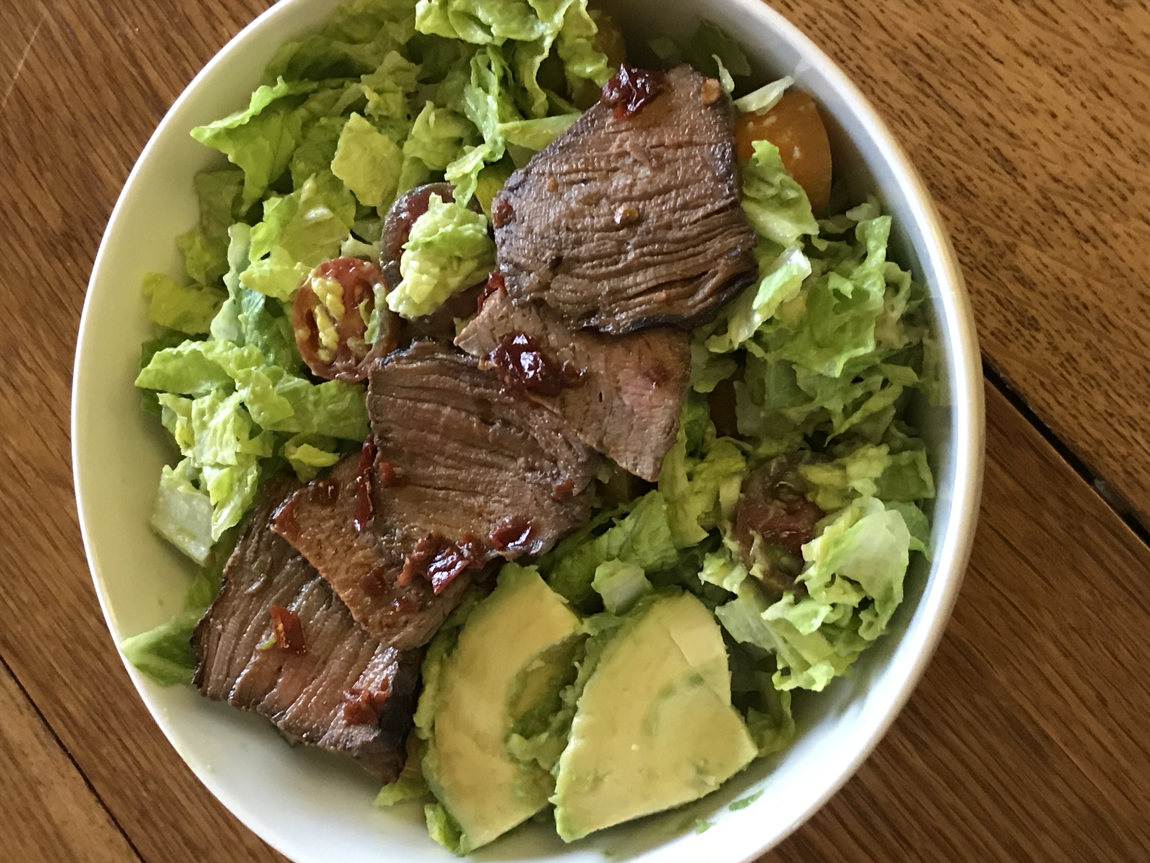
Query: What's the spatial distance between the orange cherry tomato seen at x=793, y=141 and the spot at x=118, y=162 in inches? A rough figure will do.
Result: 6 in
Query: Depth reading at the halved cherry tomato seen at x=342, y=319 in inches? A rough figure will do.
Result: 11 in
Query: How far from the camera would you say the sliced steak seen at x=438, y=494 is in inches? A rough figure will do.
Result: 11 in
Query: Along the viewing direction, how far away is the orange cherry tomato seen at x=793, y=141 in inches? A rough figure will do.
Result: 10 in
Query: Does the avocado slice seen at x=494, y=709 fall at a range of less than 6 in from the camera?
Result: Nope
